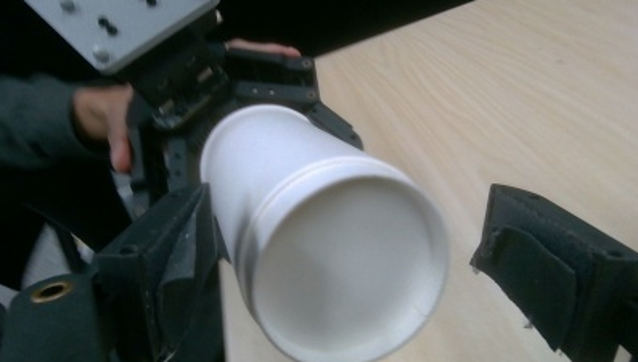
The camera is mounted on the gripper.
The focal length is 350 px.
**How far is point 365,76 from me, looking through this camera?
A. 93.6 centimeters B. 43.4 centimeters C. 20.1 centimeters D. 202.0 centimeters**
B. 43.4 centimeters

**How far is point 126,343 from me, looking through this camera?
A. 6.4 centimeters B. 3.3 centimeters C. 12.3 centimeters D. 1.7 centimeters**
A. 6.4 centimeters

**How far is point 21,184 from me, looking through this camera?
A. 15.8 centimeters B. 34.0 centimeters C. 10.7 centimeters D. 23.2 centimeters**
B. 34.0 centimeters

